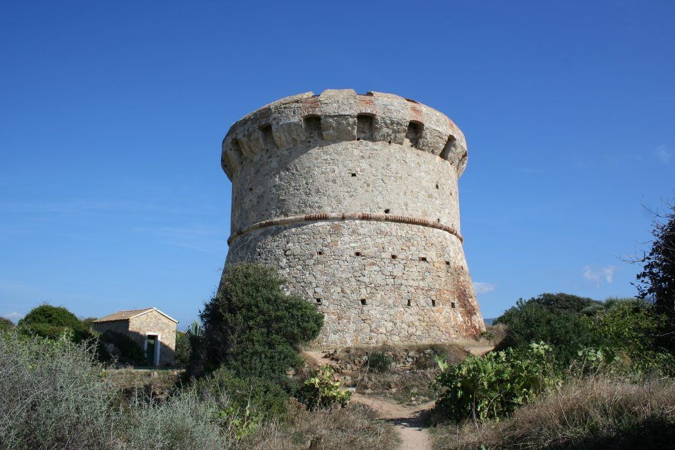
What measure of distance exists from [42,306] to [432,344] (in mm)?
16758

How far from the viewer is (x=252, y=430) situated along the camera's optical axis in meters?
6.39

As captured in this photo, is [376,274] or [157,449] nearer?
[157,449]

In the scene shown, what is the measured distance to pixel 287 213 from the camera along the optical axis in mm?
12766

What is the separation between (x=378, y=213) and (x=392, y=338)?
2.94m

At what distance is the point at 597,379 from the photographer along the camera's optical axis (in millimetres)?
6969

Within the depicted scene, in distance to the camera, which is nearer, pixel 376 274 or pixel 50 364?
pixel 50 364

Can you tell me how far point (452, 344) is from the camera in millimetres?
11227

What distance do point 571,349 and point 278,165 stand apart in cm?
788

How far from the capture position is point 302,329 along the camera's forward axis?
390 inches

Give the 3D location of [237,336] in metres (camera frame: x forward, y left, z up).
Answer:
(9.59, 1.80, -2.01)

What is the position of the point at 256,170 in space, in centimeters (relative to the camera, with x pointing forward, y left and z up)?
(1374, 209, 140)

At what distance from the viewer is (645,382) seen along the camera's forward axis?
6.34 metres

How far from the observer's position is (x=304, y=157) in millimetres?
12922

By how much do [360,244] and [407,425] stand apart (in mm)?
5309

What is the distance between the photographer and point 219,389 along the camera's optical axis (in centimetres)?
757

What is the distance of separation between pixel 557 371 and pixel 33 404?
6288 millimetres

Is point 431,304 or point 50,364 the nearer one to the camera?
point 50,364

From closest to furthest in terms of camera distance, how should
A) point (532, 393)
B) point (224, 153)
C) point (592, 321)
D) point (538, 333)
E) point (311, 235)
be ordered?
point (532, 393) < point (538, 333) < point (592, 321) < point (311, 235) < point (224, 153)

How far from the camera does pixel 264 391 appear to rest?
7.91 metres

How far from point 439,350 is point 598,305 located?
15839 mm

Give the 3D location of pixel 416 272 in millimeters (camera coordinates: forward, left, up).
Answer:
(12359, -1832, -1104)

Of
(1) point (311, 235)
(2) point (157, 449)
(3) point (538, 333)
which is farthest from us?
(1) point (311, 235)
